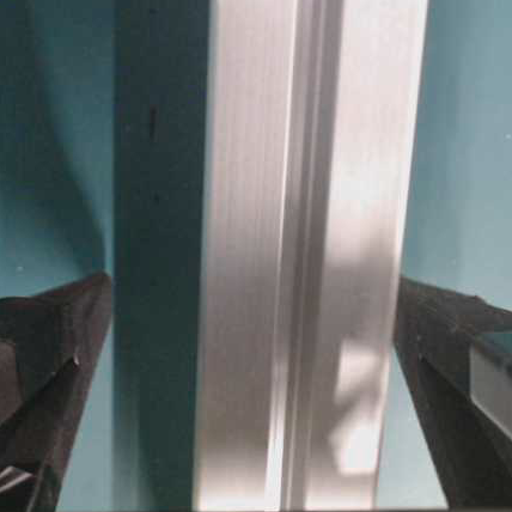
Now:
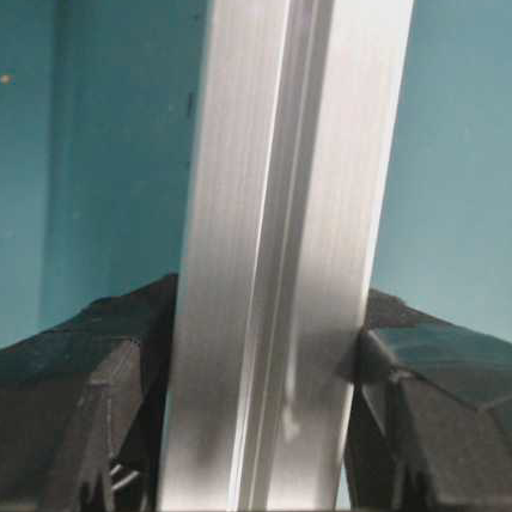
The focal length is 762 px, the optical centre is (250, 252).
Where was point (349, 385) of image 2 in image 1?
moved
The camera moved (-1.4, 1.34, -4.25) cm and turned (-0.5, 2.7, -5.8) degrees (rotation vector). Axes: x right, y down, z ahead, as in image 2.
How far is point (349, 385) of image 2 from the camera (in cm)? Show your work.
Match in image 1: it moved, so can't triangulate
Estimated depth ≈ 12.0 cm
